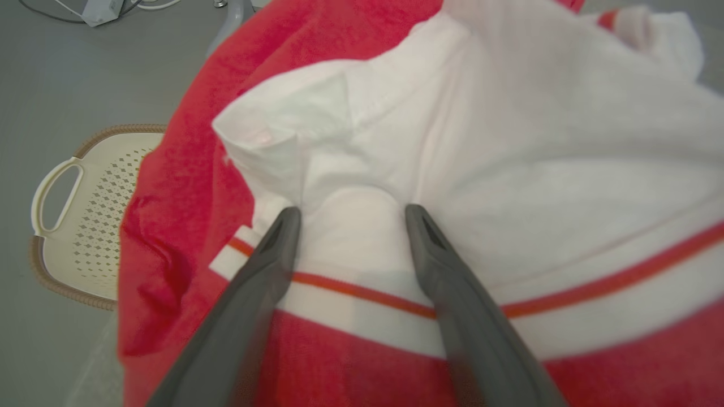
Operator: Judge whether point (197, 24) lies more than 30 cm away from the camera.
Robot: Yes.
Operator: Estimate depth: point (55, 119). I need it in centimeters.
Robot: 64.5
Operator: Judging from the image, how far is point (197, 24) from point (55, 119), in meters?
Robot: 0.423
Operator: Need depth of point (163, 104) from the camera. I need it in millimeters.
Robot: 620
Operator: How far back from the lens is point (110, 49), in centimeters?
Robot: 71.3
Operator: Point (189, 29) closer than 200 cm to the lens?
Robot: Yes.
